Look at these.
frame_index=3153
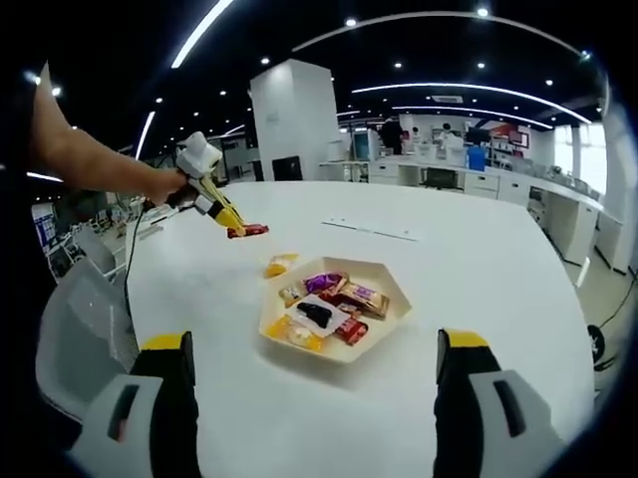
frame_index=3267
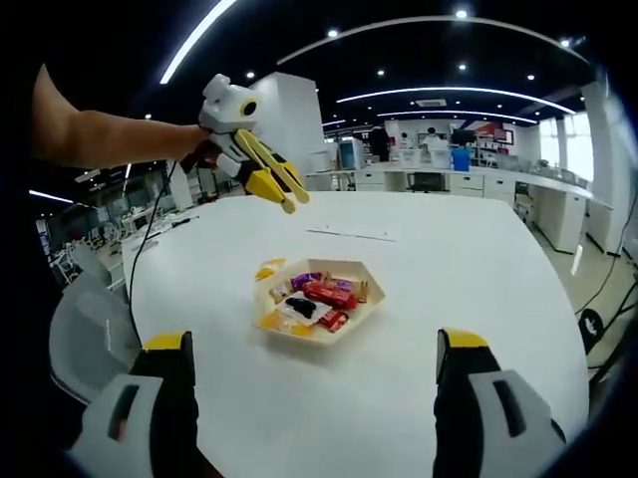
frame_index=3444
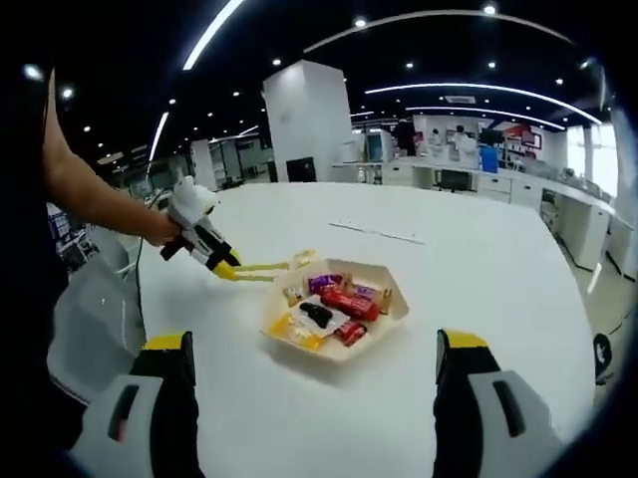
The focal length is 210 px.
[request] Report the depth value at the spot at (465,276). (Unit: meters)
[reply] 0.32 m
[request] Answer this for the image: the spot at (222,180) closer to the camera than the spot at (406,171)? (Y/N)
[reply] N
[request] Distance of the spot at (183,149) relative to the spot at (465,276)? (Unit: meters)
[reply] 7.10 m
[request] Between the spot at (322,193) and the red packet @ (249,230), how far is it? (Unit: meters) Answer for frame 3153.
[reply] 0.68 m
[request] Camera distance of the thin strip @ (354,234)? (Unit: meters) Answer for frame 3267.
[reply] 0.60 m
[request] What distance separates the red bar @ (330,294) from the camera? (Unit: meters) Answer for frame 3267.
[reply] 0.32 m
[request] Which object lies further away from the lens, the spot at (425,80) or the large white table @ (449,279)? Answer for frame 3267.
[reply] the spot at (425,80)
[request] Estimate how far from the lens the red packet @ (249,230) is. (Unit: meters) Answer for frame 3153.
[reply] 0.40 m
